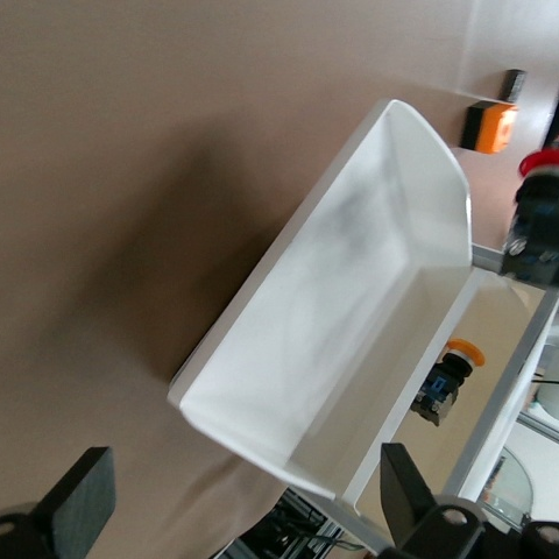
To line the gripper up with the drawer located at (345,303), it needs to move 0.069 metres to the right.
The horizontal offset in the image from the tool tip to the yellow-capped switch is 0.165 metres to the right.
The approach-axis offset between the TCP and the drawer is 0.238 metres.
